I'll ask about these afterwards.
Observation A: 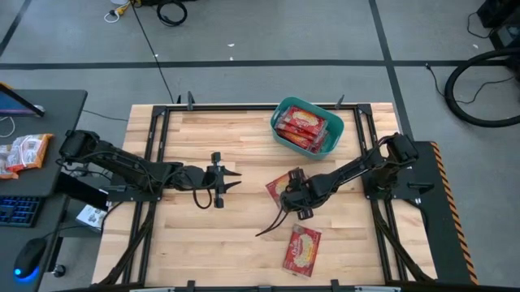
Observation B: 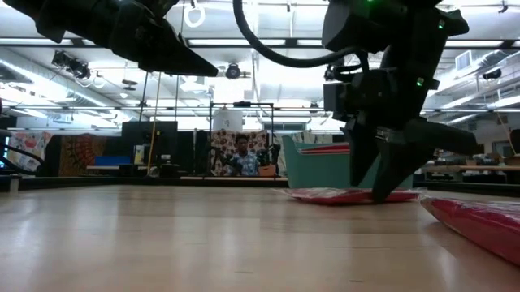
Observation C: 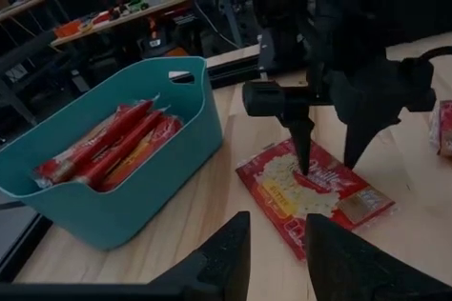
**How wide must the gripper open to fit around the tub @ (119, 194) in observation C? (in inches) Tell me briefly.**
About 9.4in, judging by the image.

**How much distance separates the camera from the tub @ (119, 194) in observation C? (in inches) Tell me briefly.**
13.1in.

